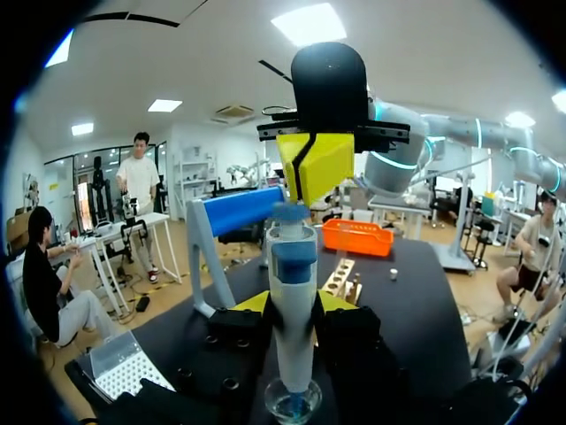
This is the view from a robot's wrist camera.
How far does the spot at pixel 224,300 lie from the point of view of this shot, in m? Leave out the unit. 0.303
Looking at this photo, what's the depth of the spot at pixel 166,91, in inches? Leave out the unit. 81.4
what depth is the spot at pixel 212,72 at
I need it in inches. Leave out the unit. 74.5
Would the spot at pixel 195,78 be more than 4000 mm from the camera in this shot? no
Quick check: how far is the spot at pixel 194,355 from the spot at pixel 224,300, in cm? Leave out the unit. 14.0
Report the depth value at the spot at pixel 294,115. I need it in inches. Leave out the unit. 5.8
